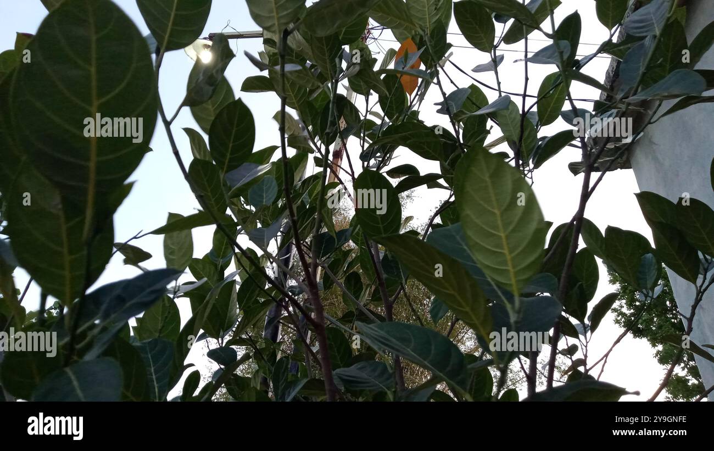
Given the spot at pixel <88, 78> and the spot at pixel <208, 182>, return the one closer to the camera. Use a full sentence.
Between the spot at pixel <88, 78> and the spot at pixel <208, 182>, the one that comes first in depth is the spot at pixel <88, 78>.
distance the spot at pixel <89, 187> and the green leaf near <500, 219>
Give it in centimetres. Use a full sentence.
The segment joining the spot at pixel <89, 187> and the green leaf near <500, 219> has a length of 39.9 centimeters.
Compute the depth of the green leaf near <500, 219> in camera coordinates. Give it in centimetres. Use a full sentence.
From the viewpoint of this photo, the green leaf near <500, 219> is 62.1 centimeters away.
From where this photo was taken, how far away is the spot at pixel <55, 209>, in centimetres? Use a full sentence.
From the viewpoint of this photo, the spot at pixel <55, 209> is 58.8 centimeters away.
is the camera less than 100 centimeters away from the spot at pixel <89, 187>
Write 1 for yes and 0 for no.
1
